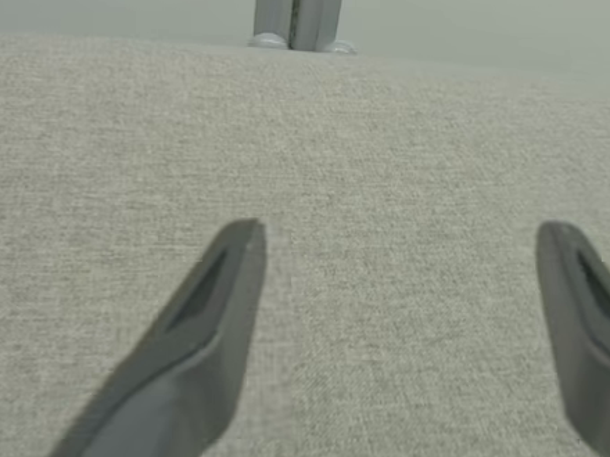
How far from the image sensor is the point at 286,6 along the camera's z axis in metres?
0.609

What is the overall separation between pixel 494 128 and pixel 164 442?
0.776 feet

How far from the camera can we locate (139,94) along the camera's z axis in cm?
26.6

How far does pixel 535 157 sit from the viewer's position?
26.3cm

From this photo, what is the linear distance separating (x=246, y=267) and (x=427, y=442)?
0.281ft

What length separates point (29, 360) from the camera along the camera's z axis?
0.163 metres

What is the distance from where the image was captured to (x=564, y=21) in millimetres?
659

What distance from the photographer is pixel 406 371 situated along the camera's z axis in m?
0.171

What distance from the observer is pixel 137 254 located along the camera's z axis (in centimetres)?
19.2

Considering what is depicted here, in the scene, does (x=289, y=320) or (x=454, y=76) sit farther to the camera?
(x=454, y=76)

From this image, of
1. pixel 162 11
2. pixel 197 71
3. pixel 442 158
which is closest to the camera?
pixel 442 158

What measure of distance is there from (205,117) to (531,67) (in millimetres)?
531

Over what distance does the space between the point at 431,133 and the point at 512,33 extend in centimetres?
45.2

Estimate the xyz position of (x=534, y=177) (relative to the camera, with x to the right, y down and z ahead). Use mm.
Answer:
(88, -20, 249)

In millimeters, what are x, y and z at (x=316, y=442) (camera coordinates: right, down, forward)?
(3, 48, 154)

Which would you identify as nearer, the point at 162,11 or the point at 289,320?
the point at 289,320

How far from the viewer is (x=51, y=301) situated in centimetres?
17.6

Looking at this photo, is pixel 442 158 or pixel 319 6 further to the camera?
pixel 319 6

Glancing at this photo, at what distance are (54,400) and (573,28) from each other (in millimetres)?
659

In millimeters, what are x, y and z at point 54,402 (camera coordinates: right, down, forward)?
(-54, 38, 155)

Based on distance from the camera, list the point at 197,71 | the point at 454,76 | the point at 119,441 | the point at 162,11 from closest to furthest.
1. the point at 119,441
2. the point at 197,71
3. the point at 454,76
4. the point at 162,11

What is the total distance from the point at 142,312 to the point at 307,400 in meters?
0.049

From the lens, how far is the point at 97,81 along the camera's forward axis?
0.272 meters
